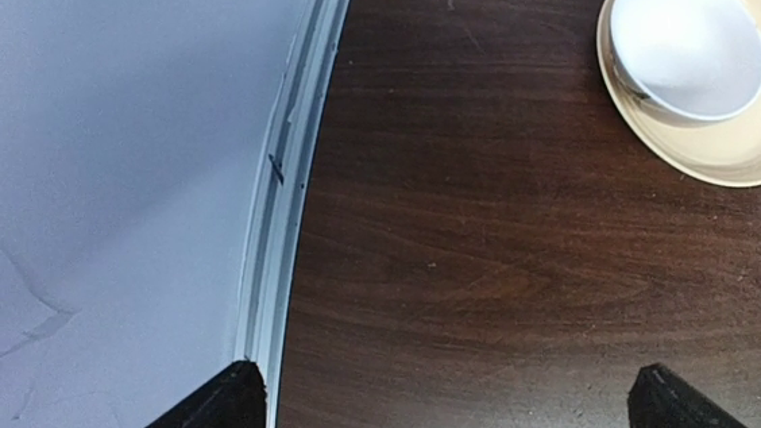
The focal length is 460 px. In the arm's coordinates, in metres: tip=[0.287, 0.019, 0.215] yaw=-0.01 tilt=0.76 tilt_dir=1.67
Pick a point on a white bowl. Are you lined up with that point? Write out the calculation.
White bowl: at (688, 45)
Spot straight below the gripper: (479, 339)
Error right in the image ≈ 0.167 m
Error up in the image ≈ 0.206 m
Image right, in the arm's axes = (cos(yaw), sin(yaw)) = (cos(-0.01), sin(-0.01)) = (1.000, -0.010)
Image up, in the arm's axes = (-sin(yaw), cos(yaw)) = (0.010, 1.000)
Move = error right × image right + error up × image up = 0.167 × (1.000, -0.010) + 0.206 × (0.010, 1.000) = (0.169, 0.204) m
Target = tip + move = (0.287, 0.019) + (0.169, 0.204) = (0.456, 0.223) m
Length of the move = √(0.169² + 0.204²) = 0.265 m
Lined up (within 0.02 m)? 0.265 ≥ 0.02, so no
